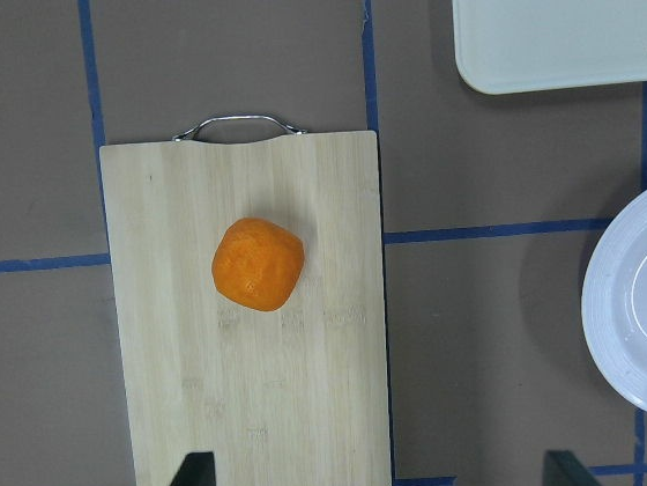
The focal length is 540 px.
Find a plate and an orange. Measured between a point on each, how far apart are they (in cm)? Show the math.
Plate: at (640, 292), depth ≈ 48.1 cm
Orange: at (260, 257), depth ≈ 40.8 cm
Offset across the image ≈ 33.3 cm
Depth offset = 48.1 - 40.8 = 7.3 cm
Straight-line distance = √(offset across the image² + depth offset²) = √(33.3² + 7.3²) = 34.1 cm
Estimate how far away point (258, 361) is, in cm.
49.1
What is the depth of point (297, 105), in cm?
46.6
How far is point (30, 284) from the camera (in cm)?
49.2
